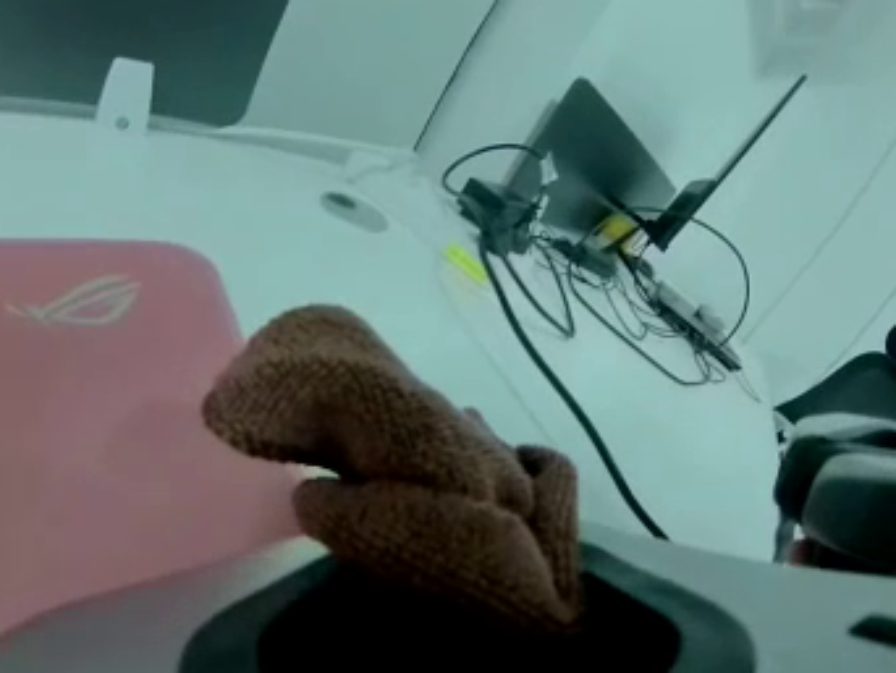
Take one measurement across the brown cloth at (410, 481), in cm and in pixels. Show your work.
Physical size ≈ 3.4 cm
Opposite edges: (355, 563), (458, 412)
Size in the image = sqrt((458 - 355)^2 + (563 - 412)^2) = 183 px
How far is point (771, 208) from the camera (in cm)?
119.1
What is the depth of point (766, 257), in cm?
122.5
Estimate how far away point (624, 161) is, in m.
0.799
